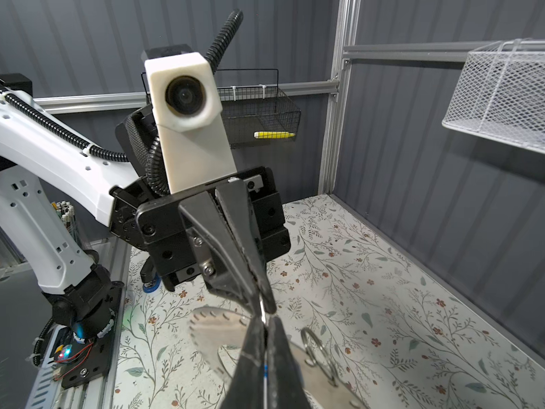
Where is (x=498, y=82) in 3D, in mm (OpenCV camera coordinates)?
(334, -168, 344)

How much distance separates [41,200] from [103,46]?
1.263 feet

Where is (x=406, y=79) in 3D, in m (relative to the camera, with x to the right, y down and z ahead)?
(0.335, -0.292, 0.574)

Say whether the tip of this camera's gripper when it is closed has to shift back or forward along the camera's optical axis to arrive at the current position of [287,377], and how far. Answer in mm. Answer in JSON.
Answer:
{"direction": "back", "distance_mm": 31}

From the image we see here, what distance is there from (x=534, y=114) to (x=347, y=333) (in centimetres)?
44.0

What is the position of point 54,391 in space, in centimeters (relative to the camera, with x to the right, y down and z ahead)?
(-36.9, 29.7, 38.5)

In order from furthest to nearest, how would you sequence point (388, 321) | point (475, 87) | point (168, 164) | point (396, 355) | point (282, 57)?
point (282, 57) > point (388, 321) > point (396, 355) > point (475, 87) > point (168, 164)

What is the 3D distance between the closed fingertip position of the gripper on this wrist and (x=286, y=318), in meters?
0.442

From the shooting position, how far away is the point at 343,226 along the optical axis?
0.759 metres

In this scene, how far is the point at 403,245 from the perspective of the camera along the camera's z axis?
2.299 feet

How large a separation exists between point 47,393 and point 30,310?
0.712 feet

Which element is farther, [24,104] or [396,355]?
[396,355]

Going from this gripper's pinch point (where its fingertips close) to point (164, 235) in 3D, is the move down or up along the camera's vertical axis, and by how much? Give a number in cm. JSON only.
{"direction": "up", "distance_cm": 2.9}

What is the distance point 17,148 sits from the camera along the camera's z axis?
0.248 metres

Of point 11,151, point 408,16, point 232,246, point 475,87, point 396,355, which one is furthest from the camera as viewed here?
point 408,16

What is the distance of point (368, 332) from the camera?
474 millimetres

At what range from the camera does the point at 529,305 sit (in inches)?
18.10

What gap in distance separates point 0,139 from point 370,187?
817mm

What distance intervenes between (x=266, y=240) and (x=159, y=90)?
116mm

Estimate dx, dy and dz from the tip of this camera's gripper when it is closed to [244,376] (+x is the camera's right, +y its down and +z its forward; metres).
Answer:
(-0.004, -0.003, -0.031)

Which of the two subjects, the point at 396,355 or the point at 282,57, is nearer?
the point at 396,355

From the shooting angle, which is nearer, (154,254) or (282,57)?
(154,254)

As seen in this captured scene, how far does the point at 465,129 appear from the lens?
1.257 feet

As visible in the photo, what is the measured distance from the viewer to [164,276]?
0.162 metres

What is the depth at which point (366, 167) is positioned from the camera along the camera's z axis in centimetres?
76.9

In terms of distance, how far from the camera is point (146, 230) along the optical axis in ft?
0.474

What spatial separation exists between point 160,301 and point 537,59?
75.8 centimetres
